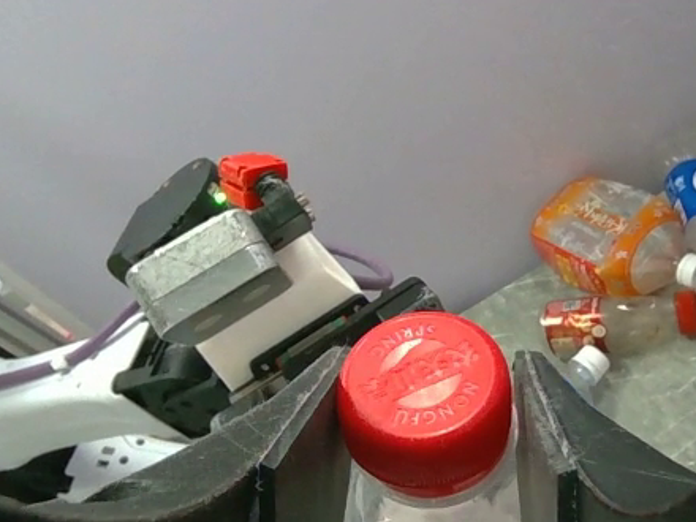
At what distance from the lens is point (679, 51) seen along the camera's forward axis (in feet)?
2.158

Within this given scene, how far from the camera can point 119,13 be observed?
2.029 feet

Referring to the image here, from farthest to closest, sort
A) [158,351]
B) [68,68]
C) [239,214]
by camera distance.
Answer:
1. [68,68]
2. [158,351]
3. [239,214]

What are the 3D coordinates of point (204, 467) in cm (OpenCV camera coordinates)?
(-1.7, 2.5, 8.5)

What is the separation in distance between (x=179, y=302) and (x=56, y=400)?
250mm

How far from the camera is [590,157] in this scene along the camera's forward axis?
0.718 metres

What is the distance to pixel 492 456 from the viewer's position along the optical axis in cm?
11.6

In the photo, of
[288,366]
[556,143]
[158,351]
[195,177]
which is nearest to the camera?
[288,366]

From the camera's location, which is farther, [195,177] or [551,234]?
[551,234]

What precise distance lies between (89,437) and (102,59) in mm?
346

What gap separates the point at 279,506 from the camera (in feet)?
0.277

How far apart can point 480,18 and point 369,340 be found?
0.567 metres

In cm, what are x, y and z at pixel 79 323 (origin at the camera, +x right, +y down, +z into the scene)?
(-28.5, 6.9, 80.0)

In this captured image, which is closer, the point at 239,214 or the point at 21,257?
the point at 239,214

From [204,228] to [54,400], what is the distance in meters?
0.260

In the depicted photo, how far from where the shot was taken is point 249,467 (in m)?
0.085

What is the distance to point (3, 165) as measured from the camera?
69.3 cm

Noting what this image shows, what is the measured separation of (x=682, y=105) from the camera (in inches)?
27.23

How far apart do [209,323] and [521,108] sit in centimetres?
52.7

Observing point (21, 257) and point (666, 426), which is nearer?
point (666, 426)

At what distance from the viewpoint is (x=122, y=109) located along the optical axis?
66.7cm

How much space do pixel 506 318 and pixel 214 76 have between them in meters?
0.386

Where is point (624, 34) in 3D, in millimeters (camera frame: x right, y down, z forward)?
(271, -224, 643)
